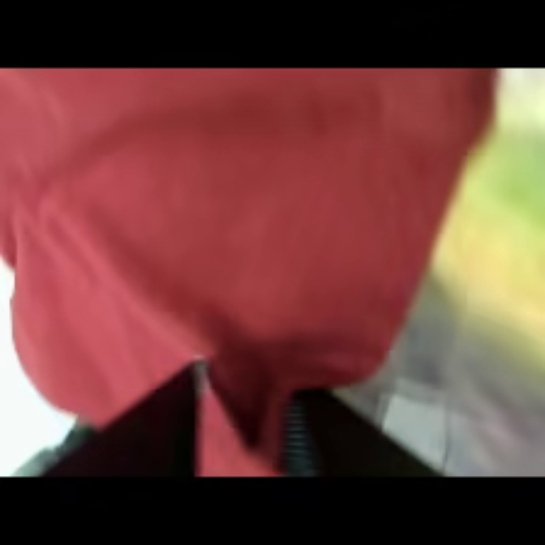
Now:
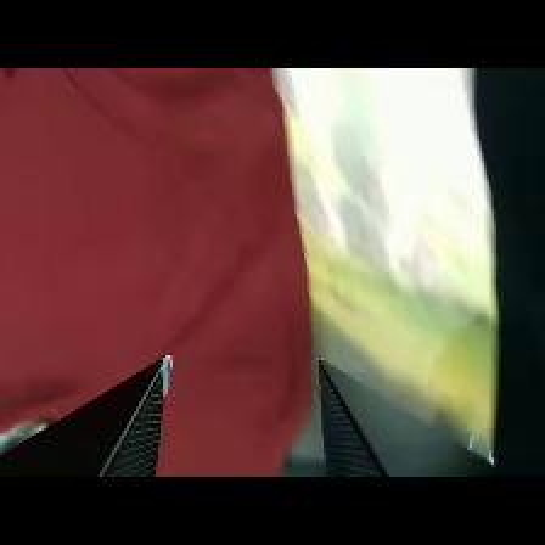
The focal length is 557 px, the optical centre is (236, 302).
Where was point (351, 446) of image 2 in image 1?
on the gripper
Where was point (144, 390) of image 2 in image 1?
on the gripper
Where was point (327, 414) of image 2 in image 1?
on the gripper
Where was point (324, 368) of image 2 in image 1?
on the gripper
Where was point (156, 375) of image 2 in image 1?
on the gripper
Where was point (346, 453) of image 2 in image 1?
on the gripper
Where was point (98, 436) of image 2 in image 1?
on the gripper
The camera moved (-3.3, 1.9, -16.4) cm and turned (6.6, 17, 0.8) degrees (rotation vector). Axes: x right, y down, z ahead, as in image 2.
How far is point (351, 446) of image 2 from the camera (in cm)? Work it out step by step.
Match in image 1: it moves with the camera, so can't triangulate
Depth by eye ≈ 15.9 cm
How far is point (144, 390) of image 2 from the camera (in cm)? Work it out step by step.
Match in image 1: it moves with the camera, so can't triangulate
Depth by eye ≈ 16.9 cm
